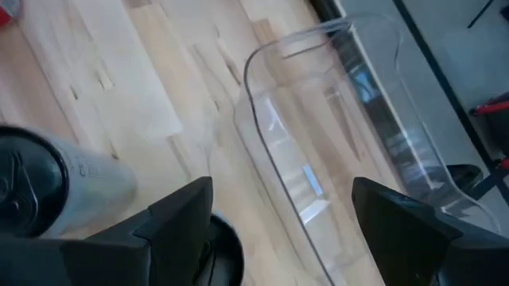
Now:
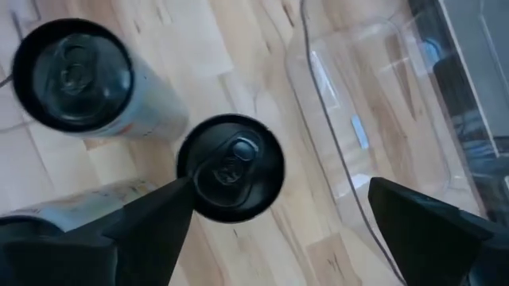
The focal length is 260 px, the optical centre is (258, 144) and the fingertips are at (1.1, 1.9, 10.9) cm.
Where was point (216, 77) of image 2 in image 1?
[165, 139]
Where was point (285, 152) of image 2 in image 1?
[244, 210]
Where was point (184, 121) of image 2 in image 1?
[132, 190]
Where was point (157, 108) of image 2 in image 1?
[100, 190]
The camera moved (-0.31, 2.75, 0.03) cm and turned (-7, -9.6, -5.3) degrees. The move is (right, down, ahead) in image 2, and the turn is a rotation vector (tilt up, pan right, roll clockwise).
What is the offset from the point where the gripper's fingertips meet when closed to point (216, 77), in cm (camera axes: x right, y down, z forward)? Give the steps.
Match in image 1: (165, 139)
Lens distortion: small
Without the rotation = (165, 139) rotated by (7, 9.6, 5.3) degrees = (213, 102)
Shift in y = 102 - 77 = 25 px
Pixels from centre = 102 - 144 = -42 px
Depth = (focal length * move down - pixels from centre * move ahead) / shift = (260 * 2.75 - (-42) * 0.03) / 25 = (715 - (-1.26)) / 25 = 716.26 / 25 = 28.7 cm
Right of the camera = (x - centre x) * depth / focal length = (216 - 258) * 28.7 / 260 = -4.6 cm
Down from the camera = (y - centre y) * depth / focal length = (77 - 144) * 28.7 / 260 = -7.4 cm
From the fingertips = (right, down, depth) - fingertips = (-4.6, -7.4, 28.7) - (1.1, 1.9, 10.9) = (-5.7, -9.3, 17.8) cm
Would closing now pinch that exact spot? no
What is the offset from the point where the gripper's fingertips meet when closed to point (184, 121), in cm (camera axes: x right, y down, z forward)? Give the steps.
Match in image 1: (132, 190)
Lens distortion: small
Without the rotation = (132, 190) rotated by (7, 9.6, 5.3) degrees = (181, 147)
Shift in y = 147 - 121 = 26 px
Pixels from centre = 147 - 144 = 3 px
Depth = (focal length * move down - pixels from centre * move ahead) / shift = (260 * 2.75 - 3 * 0.03) / 26 = (715 - 0.09) / 26 = 714.91 / 26 = 27.5 cm
Right of the camera = (x - centre x) * depth / focal length = (184 - 258) * 27.5 / 260 = -7.8 cm
Down from the camera = (y - centre y) * depth / focal length = (121 - 144) * 27.5 / 260 = -2.4 cm
From the fingertips = (right, down, depth) - fingertips = (-7.8, -2.4, 27.5) - (1.1, 1.9, 10.9) = (-8.9, -4.3, 16.6) cm
Would closing now pinch that exact spot? no
